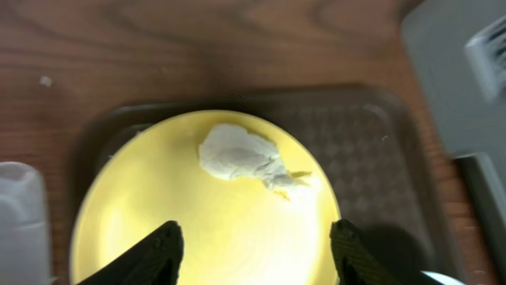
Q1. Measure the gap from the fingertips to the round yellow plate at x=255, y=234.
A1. 4.6 inches

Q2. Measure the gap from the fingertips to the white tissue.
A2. 4.2 inches

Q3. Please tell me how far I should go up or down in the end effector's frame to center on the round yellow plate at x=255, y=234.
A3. down by 3.3 inches

